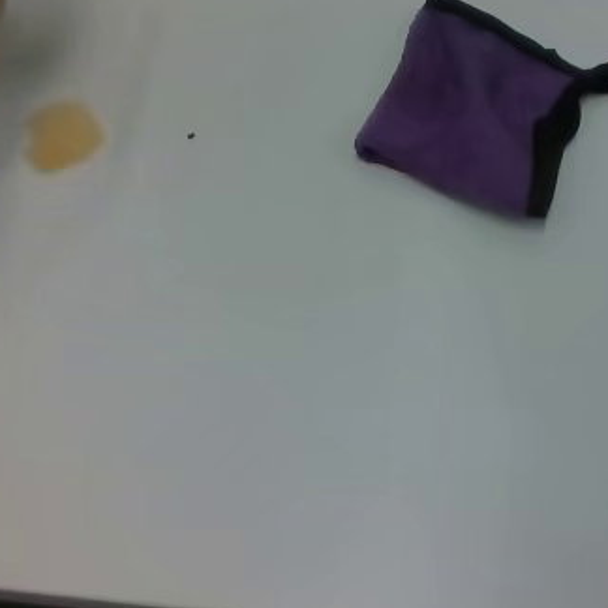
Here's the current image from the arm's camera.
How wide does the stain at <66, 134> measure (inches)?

around 1.5 inches

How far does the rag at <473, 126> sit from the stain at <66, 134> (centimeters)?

around 21.2 centimeters

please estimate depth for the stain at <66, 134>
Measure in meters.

around 0.597 meters

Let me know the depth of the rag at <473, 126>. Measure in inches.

around 23.4 inches

